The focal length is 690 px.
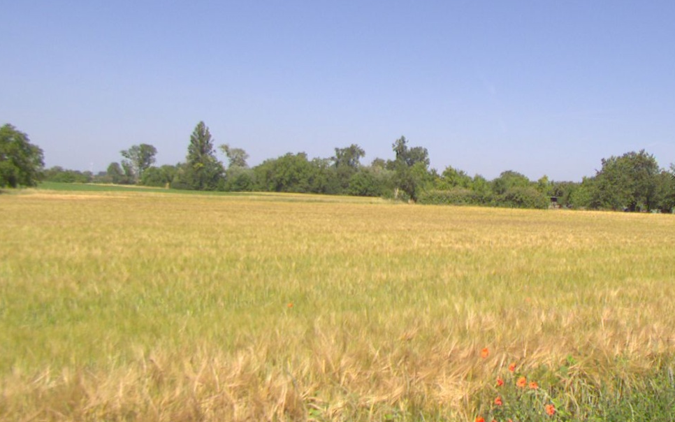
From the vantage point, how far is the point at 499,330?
275 inches

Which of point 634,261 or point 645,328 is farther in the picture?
point 634,261

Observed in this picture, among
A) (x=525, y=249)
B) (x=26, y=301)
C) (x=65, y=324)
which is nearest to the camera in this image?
(x=65, y=324)

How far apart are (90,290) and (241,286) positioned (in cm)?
216

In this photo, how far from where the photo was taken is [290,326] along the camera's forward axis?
7128mm

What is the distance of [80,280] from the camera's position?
11250 millimetres

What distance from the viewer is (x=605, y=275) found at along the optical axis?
48.1 feet

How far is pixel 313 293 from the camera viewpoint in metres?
10.6

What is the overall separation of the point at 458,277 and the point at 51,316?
737 cm

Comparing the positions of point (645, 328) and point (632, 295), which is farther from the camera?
point (632, 295)

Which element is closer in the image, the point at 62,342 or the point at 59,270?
the point at 62,342

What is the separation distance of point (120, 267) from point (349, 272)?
4.14 metres

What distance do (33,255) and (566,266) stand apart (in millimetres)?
11120

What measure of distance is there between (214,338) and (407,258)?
10416 millimetres

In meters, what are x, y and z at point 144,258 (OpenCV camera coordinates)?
(-3.74, 0.91, 14.29)

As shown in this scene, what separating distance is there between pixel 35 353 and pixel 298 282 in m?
5.89

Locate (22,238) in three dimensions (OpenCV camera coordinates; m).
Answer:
(-7.89, 0.69, 18.73)

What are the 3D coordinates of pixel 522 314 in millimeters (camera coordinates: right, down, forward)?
(2223, 1191, 8084)

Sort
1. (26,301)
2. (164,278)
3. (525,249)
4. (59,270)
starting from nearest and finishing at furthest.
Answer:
(26,301)
(164,278)
(59,270)
(525,249)

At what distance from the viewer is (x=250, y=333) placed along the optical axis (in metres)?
6.49

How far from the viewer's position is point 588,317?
8192 mm

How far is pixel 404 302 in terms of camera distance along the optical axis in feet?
31.7

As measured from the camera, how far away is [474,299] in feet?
34.2
